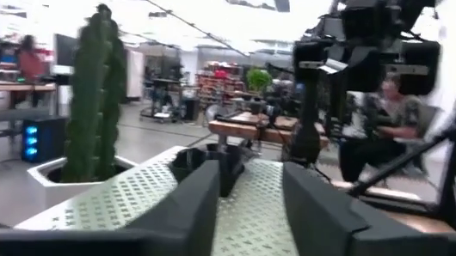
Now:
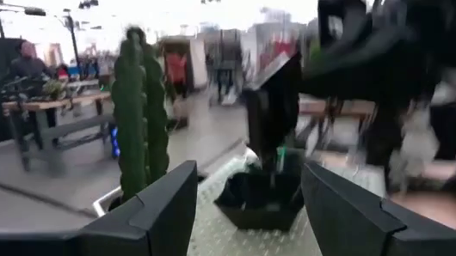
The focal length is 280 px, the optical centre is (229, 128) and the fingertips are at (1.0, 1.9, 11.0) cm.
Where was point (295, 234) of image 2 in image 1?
[233, 198]
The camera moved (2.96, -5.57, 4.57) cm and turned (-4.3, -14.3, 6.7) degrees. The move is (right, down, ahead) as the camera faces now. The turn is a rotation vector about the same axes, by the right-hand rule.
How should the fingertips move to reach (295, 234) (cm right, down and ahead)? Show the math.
Match in image 1: (233, 198)
Lens distortion: small
With the camera's turn undone = (233, 198) rotated by (4.3, 14.3, -6.7) degrees = (311, 173)
Shift in y = 173 − 234 = -61 px
Pixels from centre = 173 − 128 = 45 px
Depth = (focal length × move down − pixels from centre × move ahead) / shift = (280 × (-5.57) − 45 × 4.57) / (-61) = (-1559.6 − 205.65) / (-61) = -1765.25 / (-61) = 28.9 cm
Right of the camera = (x − centre x) × depth / focal length = (295 − 229) × 28.9 / 280 = 6.8 cm
Down from the camera = (y − centre y) × depth / focal length = (234 − 128) × 28.9 / 280 = 10.9 cm
From the fingertips = (right, down, depth) − fingertips = (6.8, 10.9, 28.9) − (1.0, 1.9, 11.0) = (5.8, 9.0, 17.9) cm
Between the fingers? no
